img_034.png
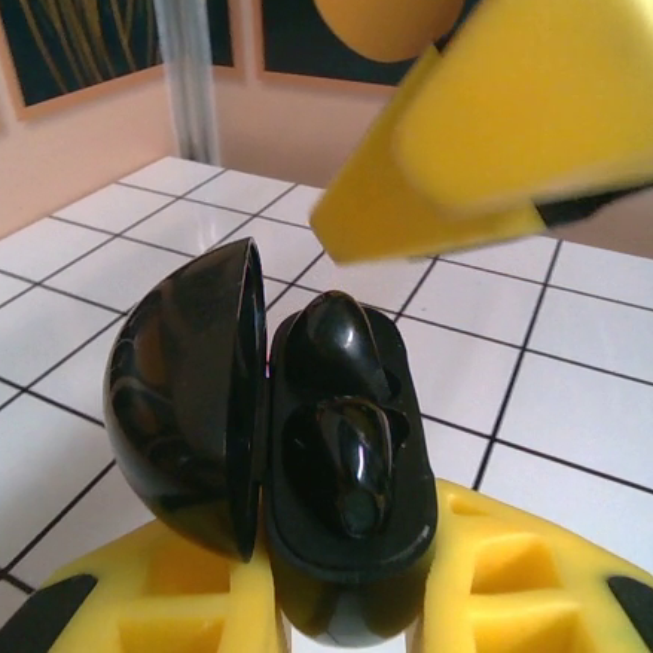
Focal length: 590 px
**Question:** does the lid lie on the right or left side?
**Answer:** left

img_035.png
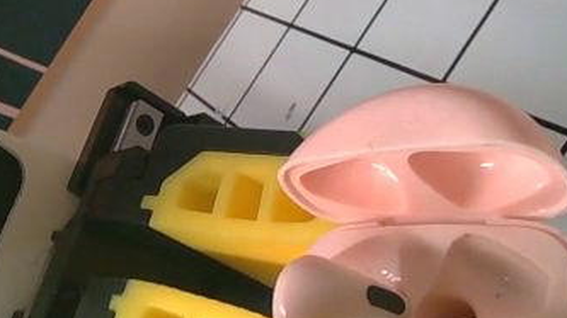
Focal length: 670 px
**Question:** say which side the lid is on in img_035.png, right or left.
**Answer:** right

